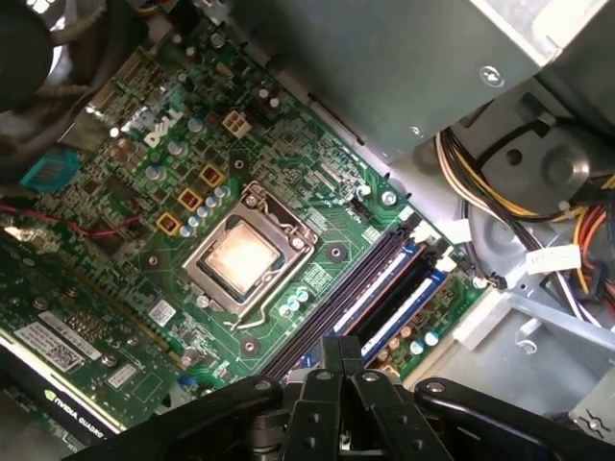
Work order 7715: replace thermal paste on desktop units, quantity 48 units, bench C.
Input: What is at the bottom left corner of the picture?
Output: An NVIDIA Quadro graphics card
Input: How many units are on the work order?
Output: 48 units
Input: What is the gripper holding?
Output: The gripper does not appear to be holding anything.
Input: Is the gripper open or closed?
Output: The gripper looks closed.
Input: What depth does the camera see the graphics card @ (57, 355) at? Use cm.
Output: That's 15.6 cm.
